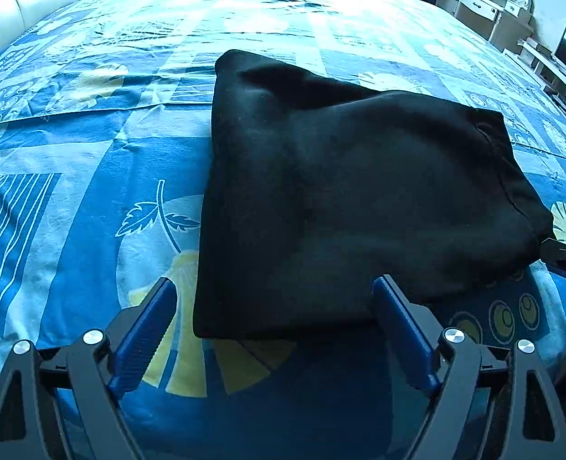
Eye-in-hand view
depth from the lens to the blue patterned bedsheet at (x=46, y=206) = 17.6 cm
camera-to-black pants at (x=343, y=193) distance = 16.2 cm
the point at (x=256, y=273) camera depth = 13.3 cm
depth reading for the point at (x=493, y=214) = 16.3 cm
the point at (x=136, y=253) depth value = 16.7 cm
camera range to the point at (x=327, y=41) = 40.0 cm
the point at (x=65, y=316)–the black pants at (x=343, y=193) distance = 19.4 cm
